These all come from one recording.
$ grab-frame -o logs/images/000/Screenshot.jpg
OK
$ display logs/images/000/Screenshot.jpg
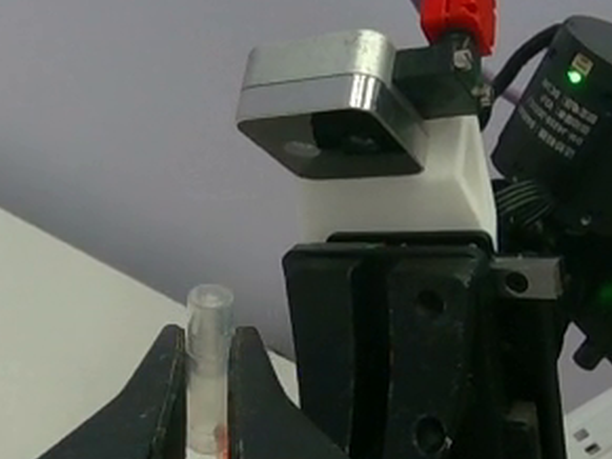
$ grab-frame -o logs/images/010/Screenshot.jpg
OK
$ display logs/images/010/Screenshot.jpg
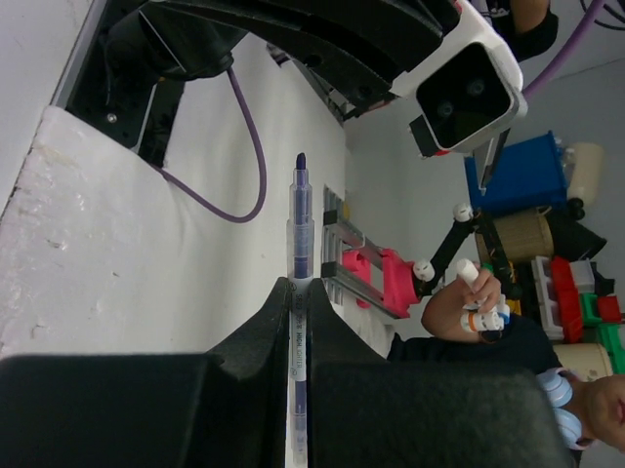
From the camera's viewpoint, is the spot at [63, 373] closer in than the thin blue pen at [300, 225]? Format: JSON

{"result": true}

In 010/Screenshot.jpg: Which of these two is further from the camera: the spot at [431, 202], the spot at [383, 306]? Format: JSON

{"result": "spot at [431, 202]"}

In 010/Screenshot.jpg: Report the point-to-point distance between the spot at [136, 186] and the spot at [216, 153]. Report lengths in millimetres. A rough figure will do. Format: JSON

{"result_mm": 148}

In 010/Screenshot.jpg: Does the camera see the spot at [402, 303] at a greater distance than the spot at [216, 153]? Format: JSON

{"result": true}

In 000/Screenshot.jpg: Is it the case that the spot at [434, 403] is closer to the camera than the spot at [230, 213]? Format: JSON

{"result": true}

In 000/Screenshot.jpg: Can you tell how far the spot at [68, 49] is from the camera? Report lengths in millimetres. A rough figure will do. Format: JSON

{"result_mm": 727}

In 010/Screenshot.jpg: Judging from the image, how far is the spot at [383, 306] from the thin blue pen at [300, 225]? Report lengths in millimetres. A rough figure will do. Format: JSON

{"result_mm": 889}

